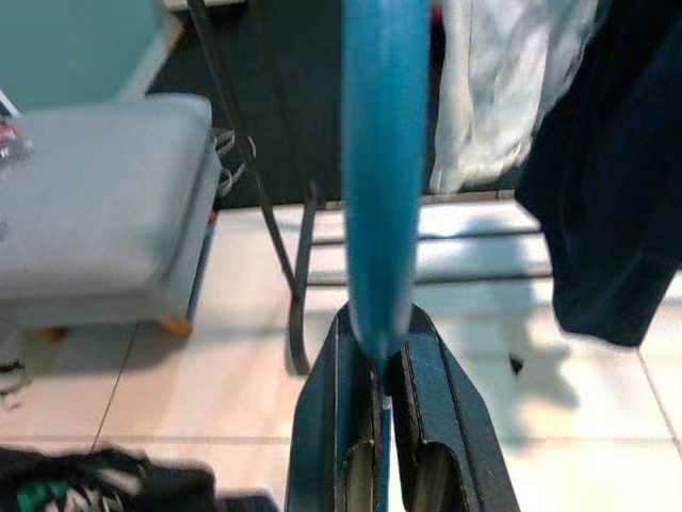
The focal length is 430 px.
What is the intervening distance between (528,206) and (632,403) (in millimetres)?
428

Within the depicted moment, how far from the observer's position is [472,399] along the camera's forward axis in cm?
7.2

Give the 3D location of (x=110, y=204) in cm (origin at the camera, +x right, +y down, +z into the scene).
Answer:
(-42.7, -8.8, 80.5)

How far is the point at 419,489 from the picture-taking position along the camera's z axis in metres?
0.068

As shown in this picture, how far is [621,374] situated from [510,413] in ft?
0.787

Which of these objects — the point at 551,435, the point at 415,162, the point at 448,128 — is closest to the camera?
the point at 415,162

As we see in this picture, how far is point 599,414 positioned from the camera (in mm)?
823

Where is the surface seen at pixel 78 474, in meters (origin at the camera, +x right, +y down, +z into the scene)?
(-0.187, 0.159, 0.311)

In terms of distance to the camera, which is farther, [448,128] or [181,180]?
[181,180]

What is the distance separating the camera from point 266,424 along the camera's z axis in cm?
88.5

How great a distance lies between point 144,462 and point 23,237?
622 millimetres

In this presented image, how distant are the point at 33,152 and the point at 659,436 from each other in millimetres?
1361

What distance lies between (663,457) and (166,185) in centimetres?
103.5

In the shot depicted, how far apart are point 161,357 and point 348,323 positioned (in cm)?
103.7

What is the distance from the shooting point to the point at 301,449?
6.7 centimetres

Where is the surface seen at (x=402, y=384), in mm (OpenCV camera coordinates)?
(11, 23, 74)

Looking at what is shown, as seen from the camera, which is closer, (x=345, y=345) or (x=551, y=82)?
(x=345, y=345)

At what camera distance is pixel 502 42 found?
374 millimetres

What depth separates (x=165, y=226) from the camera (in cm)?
79.2

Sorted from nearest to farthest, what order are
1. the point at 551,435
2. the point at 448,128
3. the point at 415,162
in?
the point at 415,162
the point at 448,128
the point at 551,435

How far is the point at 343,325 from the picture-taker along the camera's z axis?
83 mm

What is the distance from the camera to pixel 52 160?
2.959ft
